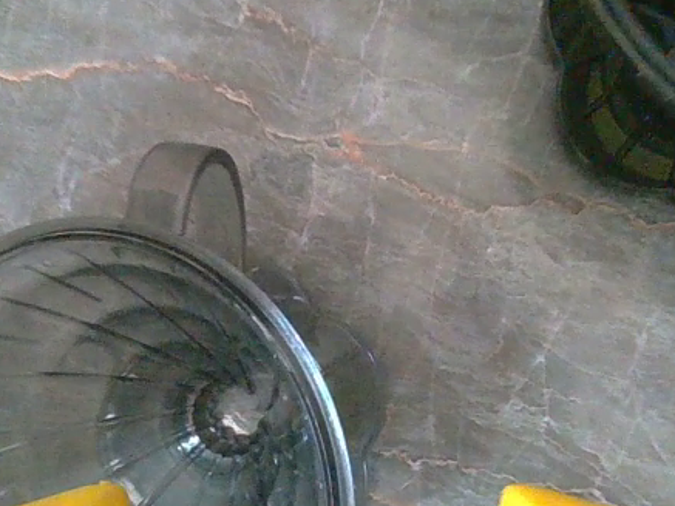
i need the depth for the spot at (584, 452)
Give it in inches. 6.6 inches
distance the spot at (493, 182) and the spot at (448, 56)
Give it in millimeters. 40 millimeters
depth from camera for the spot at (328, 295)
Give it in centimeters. 18.6 centimeters
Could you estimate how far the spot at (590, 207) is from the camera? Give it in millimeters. 171 millimeters
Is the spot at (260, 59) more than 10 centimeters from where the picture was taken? yep
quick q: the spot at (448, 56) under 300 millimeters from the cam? yep
